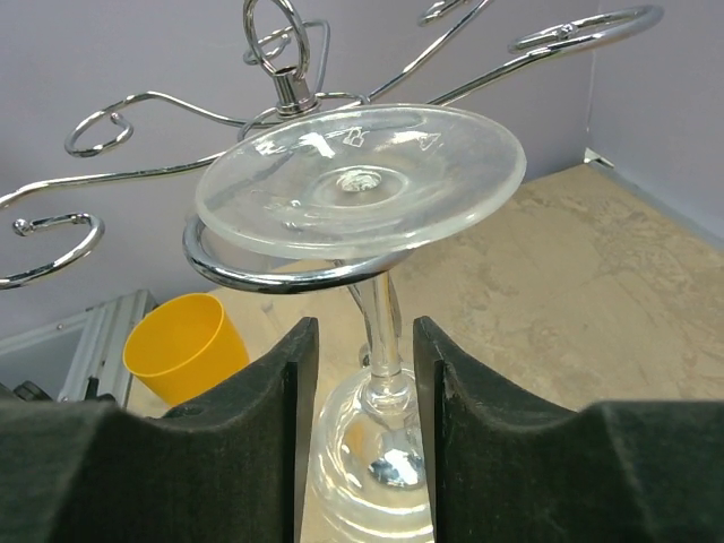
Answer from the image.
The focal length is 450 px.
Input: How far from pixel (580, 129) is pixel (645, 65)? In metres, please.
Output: They're about 0.150 metres apart.
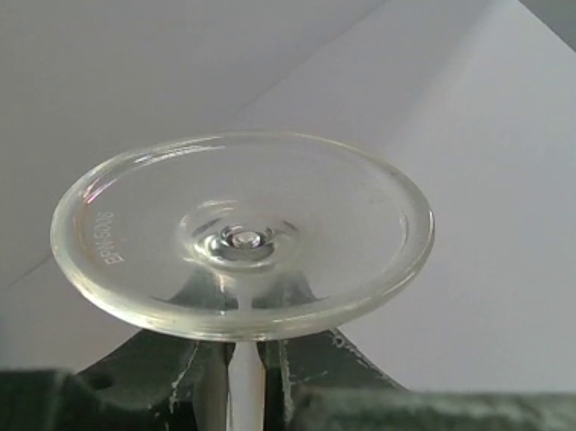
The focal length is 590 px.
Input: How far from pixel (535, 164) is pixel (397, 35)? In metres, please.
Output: They're about 0.272 metres apart.
